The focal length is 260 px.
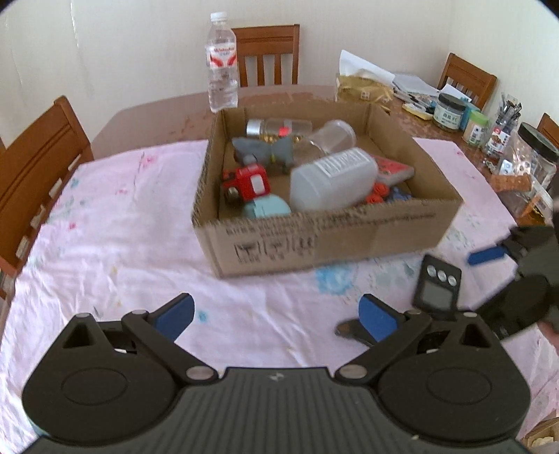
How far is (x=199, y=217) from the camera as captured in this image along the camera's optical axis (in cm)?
20.0

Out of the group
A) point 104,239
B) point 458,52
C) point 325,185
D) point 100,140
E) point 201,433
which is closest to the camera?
point 201,433

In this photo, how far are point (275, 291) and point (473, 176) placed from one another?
406 mm

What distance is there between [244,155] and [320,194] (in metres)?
0.120

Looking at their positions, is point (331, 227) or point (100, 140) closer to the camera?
point (331, 227)

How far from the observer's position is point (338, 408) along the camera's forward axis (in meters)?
0.047

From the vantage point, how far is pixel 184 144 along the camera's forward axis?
40.2 centimetres

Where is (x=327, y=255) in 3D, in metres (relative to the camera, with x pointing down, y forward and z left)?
(0.019, 0.236, -0.047)

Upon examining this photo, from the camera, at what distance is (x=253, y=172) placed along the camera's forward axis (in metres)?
0.254

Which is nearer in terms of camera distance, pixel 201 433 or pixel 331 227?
pixel 201 433

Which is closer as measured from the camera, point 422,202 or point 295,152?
point 422,202

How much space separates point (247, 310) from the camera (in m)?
0.225

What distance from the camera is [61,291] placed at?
8.75 inches

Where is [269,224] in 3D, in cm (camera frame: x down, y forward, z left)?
(-0.7, 19.4, 0.5)

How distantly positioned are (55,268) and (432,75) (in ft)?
5.977

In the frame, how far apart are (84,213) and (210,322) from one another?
0.862 feet

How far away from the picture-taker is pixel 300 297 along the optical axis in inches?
9.17

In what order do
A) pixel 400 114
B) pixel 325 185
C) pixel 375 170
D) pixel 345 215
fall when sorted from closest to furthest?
pixel 345 215, pixel 325 185, pixel 375 170, pixel 400 114

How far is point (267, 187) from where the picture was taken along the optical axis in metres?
0.260

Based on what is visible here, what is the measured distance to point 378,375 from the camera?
5.9cm

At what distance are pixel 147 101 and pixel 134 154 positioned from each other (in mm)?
1000

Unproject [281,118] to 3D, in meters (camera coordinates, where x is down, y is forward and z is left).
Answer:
(-0.177, 0.370, -0.008)

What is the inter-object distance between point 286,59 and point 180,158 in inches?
38.88
